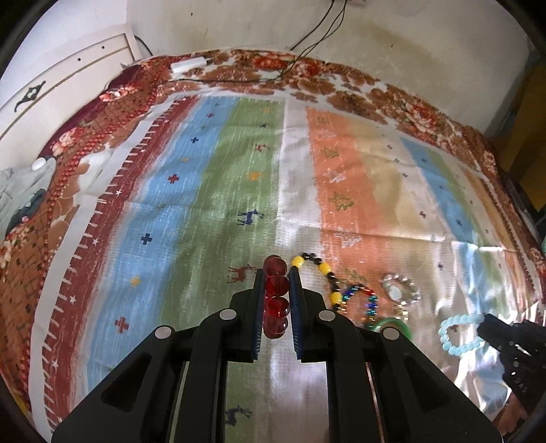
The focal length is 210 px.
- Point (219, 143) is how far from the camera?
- 36.6 cm
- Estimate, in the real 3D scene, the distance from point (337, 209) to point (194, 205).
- 21.5 cm
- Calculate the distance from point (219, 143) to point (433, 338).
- 49.4 cm
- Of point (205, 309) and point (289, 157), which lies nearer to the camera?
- Point (205, 309)
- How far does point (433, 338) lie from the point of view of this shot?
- 20.9 cm
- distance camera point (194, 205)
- 27.7 cm
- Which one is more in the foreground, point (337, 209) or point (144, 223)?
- Point (144, 223)
